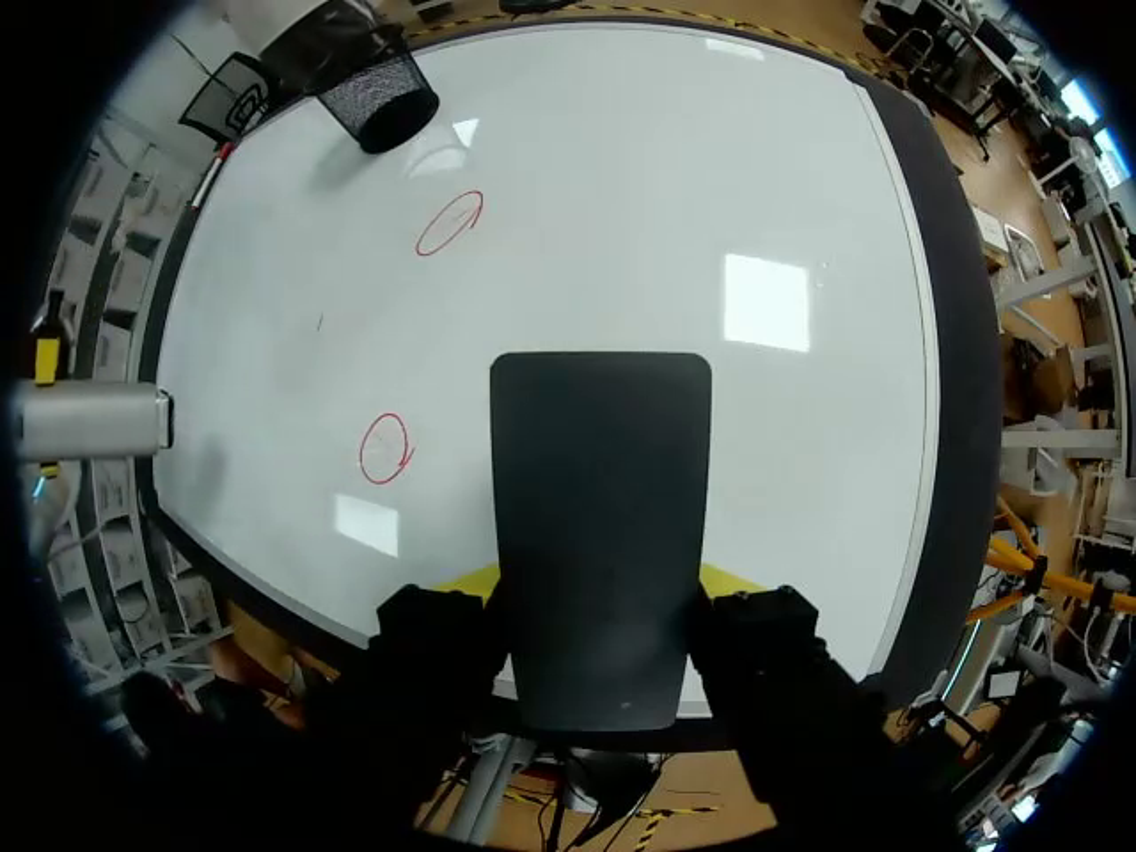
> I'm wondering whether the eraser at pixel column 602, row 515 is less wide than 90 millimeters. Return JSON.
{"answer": true}
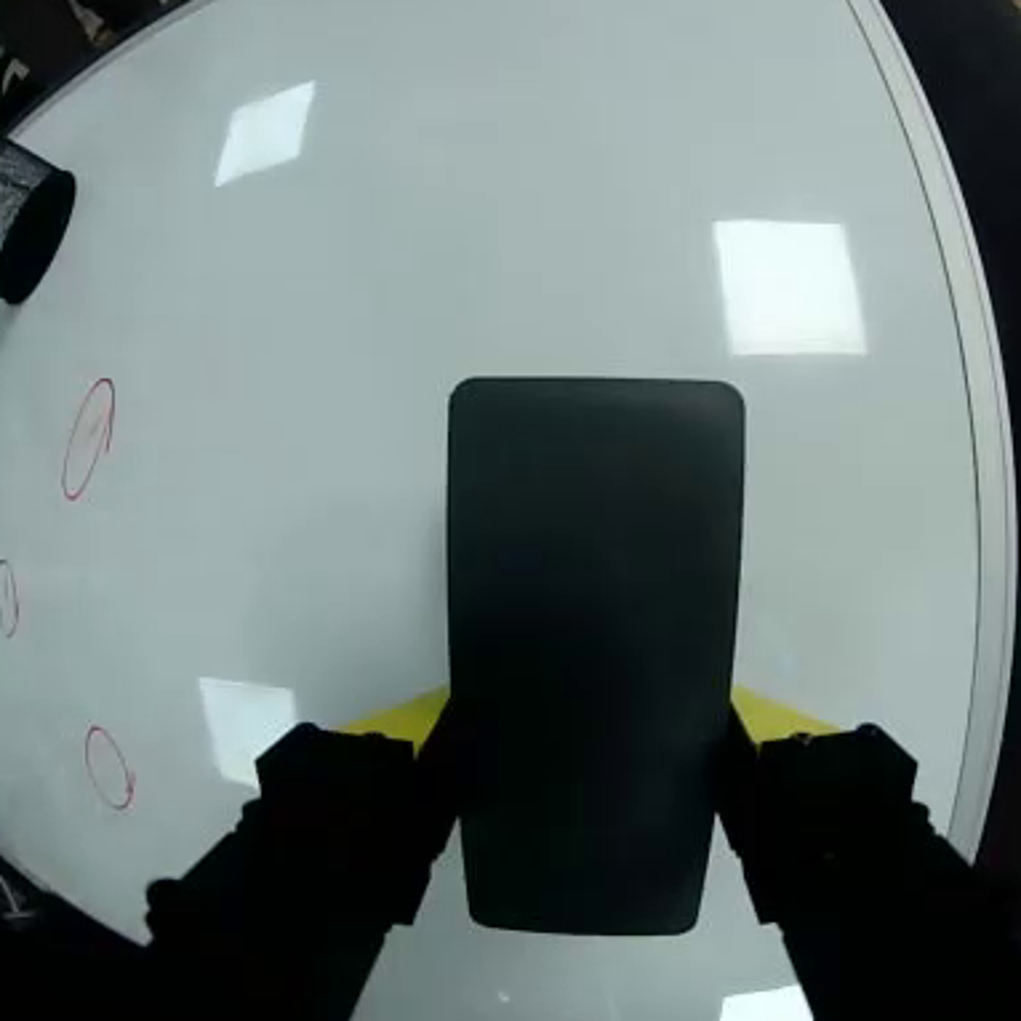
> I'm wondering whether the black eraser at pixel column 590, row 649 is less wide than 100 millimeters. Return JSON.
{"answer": true}
